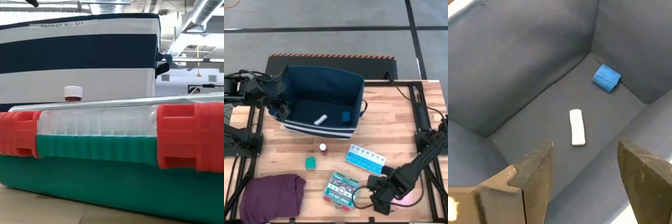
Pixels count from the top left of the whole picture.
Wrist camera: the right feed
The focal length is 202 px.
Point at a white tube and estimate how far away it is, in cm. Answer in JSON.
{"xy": [577, 127], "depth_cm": 44.5}
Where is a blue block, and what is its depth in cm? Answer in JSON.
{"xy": [606, 77], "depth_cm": 46.9}
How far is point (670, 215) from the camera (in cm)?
6.1
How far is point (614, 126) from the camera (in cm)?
45.9
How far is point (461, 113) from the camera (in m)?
0.337
